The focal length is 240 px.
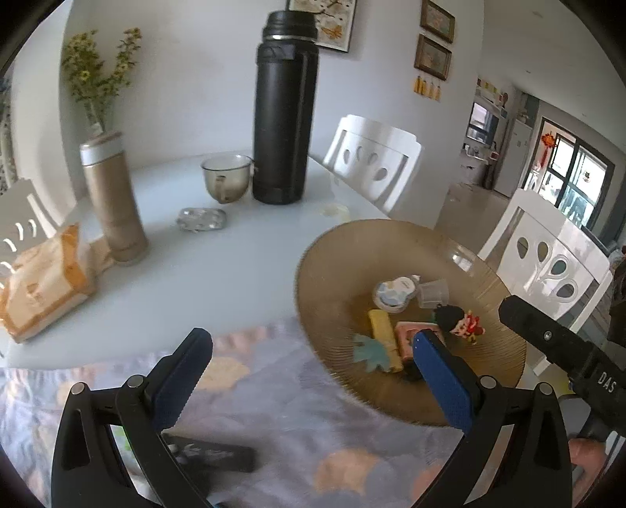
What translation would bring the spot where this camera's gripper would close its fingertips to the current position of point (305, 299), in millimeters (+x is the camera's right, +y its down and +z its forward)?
(-4, 0, 83)

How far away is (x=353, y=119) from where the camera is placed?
2.283 ft

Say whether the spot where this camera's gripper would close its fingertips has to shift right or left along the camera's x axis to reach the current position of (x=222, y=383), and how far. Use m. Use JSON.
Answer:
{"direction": "left", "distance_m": 0.084}

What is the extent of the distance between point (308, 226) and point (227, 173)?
18.3 centimetres

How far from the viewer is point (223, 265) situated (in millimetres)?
327

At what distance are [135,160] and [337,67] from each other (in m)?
0.820

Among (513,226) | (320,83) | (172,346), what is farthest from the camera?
(320,83)

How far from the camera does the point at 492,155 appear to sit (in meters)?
3.269

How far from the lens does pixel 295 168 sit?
42.2cm

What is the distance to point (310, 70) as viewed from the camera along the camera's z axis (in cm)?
29.7

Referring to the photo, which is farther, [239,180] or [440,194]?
[440,194]

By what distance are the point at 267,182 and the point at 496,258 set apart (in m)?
0.625

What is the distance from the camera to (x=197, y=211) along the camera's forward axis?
0.414m

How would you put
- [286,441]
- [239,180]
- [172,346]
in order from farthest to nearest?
[239,180]
[172,346]
[286,441]

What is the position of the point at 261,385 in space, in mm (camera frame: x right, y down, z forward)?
(-46, 118, 202)

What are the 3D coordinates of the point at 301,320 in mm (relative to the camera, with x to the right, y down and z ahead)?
(-7, 46, 181)

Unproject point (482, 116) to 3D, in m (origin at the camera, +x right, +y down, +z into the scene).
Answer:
(3.022, -2.527, 2.819)

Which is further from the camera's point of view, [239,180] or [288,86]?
[239,180]

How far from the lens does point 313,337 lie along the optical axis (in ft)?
0.609

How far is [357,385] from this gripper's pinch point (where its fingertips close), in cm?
10.4

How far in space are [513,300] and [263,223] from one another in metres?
0.388

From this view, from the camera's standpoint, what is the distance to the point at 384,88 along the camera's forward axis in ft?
2.701

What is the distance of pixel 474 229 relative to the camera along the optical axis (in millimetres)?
2404

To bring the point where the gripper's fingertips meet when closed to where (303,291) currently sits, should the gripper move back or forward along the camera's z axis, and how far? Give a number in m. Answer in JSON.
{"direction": "forward", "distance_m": 0.082}

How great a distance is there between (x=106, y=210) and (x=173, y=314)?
180mm

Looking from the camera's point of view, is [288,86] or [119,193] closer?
[119,193]

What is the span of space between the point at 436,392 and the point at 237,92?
89.0 cm
